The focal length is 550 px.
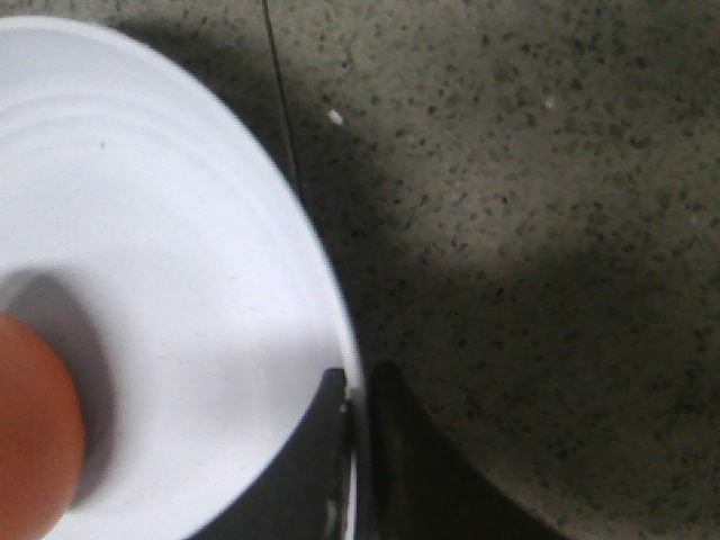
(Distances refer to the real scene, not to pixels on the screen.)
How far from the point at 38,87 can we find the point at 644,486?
19.3cm

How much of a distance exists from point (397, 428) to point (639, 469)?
0.266 ft

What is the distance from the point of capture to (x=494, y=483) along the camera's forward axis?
0.144m

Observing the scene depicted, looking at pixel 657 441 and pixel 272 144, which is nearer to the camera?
pixel 657 441

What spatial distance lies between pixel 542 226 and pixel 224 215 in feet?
0.272

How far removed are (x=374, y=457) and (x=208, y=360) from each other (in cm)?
7.1

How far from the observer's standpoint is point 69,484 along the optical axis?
0.497 ft

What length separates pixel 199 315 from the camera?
15.6 centimetres

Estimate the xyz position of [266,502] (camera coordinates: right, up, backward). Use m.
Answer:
(-0.011, -0.030, -0.069)

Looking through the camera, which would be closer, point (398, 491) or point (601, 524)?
point (398, 491)

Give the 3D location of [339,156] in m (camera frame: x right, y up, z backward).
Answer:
(-0.005, 0.028, -0.154)

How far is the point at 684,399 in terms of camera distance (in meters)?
0.131

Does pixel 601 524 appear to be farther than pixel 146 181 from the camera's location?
No

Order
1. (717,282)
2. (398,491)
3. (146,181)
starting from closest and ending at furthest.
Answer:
1. (398,491)
2. (717,282)
3. (146,181)

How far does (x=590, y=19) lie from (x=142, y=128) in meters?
0.119

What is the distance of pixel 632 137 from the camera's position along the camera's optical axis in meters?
0.134

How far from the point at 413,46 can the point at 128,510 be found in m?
0.153

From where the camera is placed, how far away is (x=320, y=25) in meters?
0.154

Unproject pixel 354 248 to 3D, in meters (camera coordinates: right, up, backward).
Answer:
(0.000, 0.002, -0.154)

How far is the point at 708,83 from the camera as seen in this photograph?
12.9 centimetres

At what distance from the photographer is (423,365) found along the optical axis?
14.9 centimetres

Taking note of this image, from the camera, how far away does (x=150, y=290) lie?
16.1 centimetres

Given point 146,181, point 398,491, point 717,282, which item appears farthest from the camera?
point 146,181
